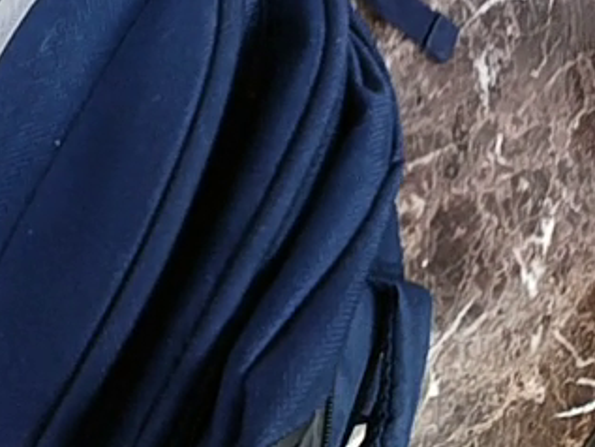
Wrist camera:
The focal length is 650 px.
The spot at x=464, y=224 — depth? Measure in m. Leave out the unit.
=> 0.312
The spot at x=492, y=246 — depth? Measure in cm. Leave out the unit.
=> 31.6
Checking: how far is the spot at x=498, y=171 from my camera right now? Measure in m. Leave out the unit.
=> 0.322
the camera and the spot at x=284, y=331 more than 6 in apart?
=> No.
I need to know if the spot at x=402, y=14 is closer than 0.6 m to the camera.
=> Yes.
